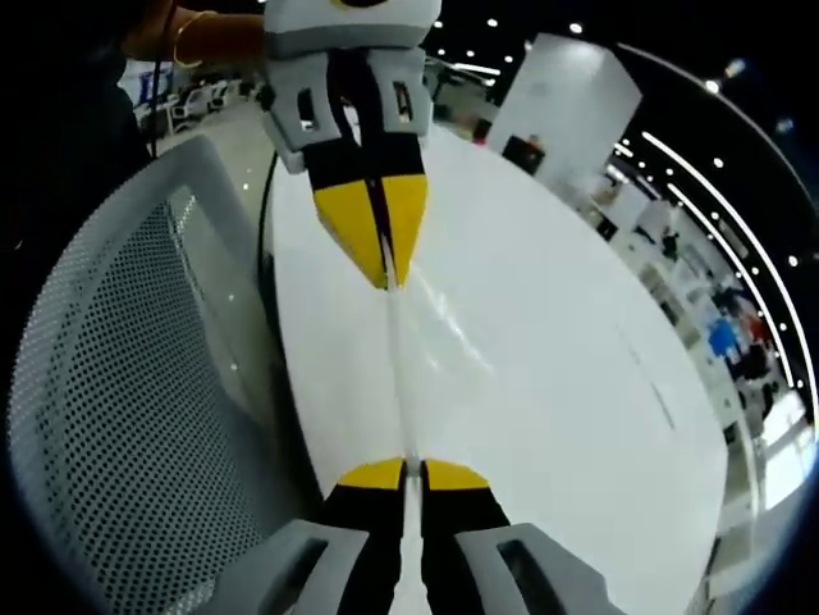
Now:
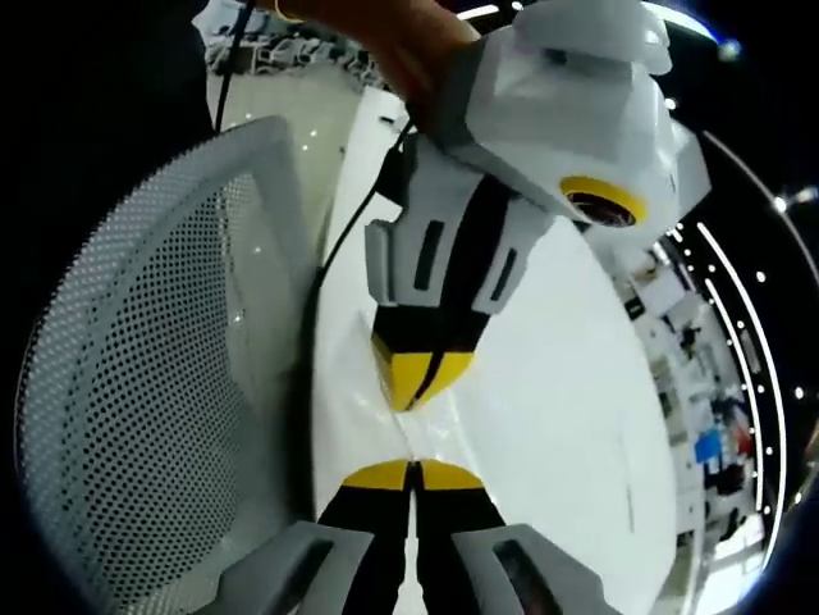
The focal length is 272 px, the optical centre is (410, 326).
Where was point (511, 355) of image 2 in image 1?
[480, 287]
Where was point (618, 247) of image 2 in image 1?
[573, 179]
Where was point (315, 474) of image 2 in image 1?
[308, 446]
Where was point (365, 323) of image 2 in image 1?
[323, 293]
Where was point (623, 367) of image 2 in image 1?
[609, 278]
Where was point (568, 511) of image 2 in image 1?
[599, 423]
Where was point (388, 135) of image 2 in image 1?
hidden
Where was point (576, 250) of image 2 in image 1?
[526, 189]
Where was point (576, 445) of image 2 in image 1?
[582, 356]
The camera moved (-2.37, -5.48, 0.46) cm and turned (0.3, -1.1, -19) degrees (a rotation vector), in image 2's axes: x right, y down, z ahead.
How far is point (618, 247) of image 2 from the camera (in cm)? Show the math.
In image 1: (573, 179)
Lens distortion: too large to triangulate
Depth by eye: about 194.6 cm
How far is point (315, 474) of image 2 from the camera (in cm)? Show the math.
In image 1: (308, 446)
Lens distortion: too large to triangulate
Depth by eye: about 17.2 cm
